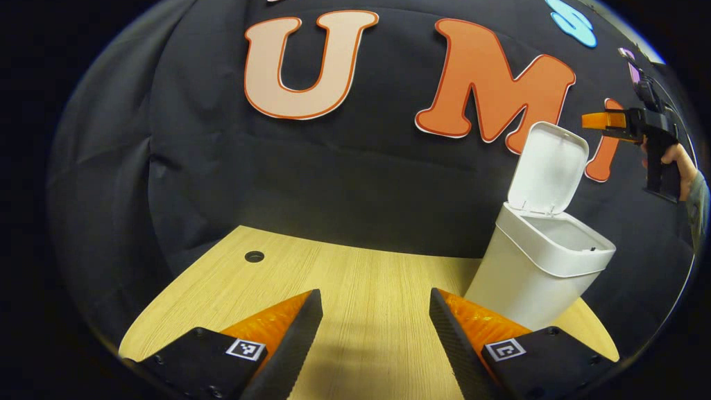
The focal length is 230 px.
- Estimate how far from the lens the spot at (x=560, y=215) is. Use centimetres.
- approximately 32.8 cm
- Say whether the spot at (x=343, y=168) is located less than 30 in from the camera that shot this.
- yes
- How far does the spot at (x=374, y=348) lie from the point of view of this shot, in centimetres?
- approximately 30.7 cm
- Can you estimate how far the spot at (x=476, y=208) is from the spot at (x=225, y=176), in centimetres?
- approximately 62.4 cm
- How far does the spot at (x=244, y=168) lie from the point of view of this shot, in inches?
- approximately 19.2 in
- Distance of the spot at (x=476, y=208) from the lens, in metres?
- approximately 0.460 m
